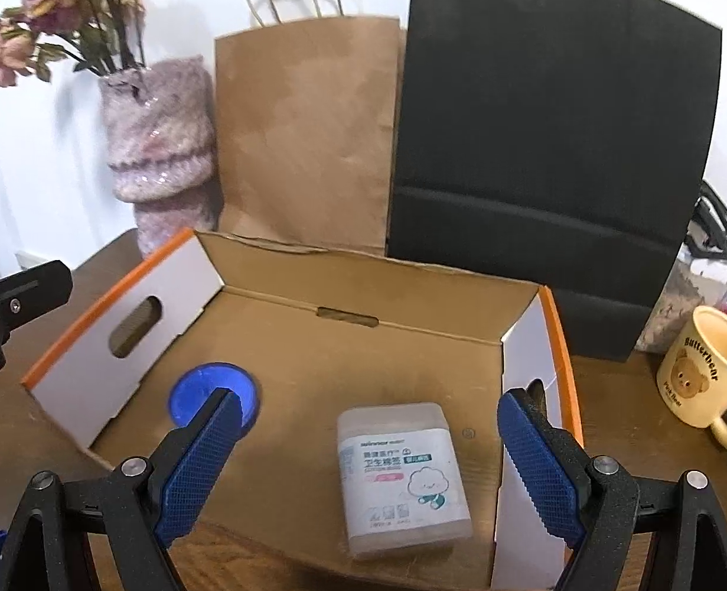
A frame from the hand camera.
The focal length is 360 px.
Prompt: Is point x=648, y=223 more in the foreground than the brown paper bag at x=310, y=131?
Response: Yes

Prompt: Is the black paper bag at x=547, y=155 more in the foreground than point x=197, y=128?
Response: Yes

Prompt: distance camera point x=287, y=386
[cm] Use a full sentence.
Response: In this image, the depth of point x=287, y=386 is roughly 26.4 cm.

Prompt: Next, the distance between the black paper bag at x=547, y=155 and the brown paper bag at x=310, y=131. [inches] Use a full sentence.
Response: A straight line from the black paper bag at x=547, y=155 to the brown paper bag at x=310, y=131 would be 7.9 in long.

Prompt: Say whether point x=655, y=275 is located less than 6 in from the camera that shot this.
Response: No

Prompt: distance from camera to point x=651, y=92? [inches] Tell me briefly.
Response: The distance between the lens and point x=651, y=92 is 6.5 in.

